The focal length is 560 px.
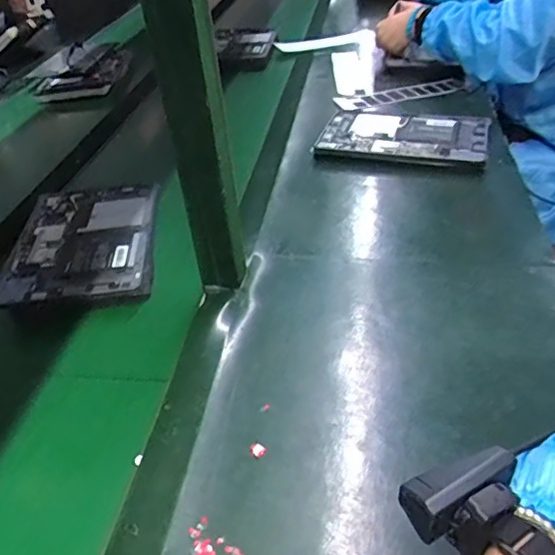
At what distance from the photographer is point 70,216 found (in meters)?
0.754

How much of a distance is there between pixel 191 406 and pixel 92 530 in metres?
0.125

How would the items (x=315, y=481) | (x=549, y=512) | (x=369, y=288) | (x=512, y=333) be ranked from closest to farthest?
1. (x=549, y=512)
2. (x=315, y=481)
3. (x=512, y=333)
4. (x=369, y=288)

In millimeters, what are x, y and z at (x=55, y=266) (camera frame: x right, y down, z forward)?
(-264, -14, 664)

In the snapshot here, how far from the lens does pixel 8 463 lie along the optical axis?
0.467 metres

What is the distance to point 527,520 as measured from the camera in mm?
316

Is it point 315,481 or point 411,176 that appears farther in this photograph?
point 411,176

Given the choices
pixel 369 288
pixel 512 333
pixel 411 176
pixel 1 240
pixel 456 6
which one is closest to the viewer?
pixel 512 333

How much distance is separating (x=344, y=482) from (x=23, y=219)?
56.3 cm

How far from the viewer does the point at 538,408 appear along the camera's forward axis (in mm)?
479

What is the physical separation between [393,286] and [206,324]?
0.677 ft

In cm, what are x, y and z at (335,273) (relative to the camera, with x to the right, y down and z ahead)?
(6.7, -0.5, 64.0)

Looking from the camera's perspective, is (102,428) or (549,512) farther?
(102,428)

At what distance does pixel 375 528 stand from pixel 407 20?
40.26 inches

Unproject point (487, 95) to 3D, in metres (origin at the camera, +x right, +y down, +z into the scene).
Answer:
(0.398, -0.345, 1.059)

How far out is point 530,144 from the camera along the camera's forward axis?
3.516 feet

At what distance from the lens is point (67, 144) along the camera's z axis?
1290 millimetres

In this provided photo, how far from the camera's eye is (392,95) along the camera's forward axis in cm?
106.9

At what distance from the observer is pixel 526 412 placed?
0.476m

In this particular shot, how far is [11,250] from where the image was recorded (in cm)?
70.2

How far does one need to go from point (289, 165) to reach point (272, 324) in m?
0.357
